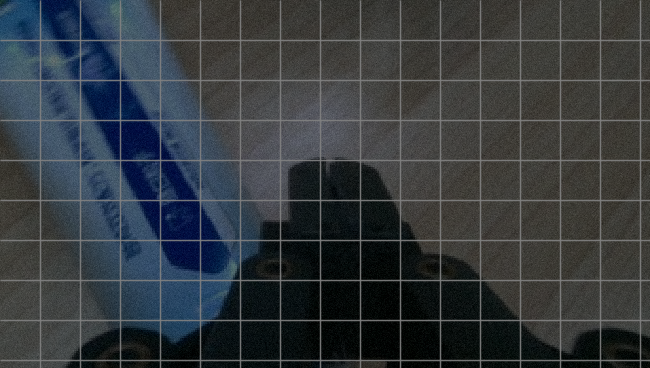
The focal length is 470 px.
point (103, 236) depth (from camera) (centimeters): 11
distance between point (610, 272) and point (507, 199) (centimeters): 4
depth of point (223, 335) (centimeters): 6
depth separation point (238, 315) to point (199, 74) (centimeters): 8
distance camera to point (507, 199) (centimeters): 14
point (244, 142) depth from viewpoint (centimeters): 14
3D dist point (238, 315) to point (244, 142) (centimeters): 8
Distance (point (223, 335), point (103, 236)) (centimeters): 6
